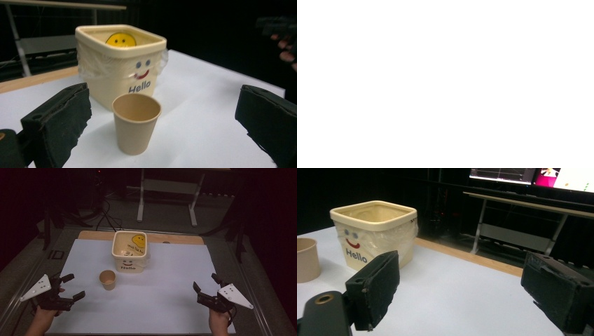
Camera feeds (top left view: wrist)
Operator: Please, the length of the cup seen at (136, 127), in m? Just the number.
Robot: 0.101
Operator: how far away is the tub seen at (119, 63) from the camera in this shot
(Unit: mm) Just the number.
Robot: 269
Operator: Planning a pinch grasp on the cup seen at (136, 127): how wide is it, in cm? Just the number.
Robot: 5.8
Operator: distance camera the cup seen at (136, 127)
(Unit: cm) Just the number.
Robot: 20.7
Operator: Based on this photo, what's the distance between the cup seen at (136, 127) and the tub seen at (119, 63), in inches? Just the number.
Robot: 4.7
